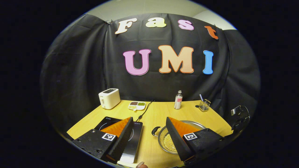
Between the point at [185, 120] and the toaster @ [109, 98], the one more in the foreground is the point at [185, 120].
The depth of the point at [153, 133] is 30 centimeters.
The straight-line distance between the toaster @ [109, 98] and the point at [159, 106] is 45 centimeters.
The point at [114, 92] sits 63 centimeters from the camera.
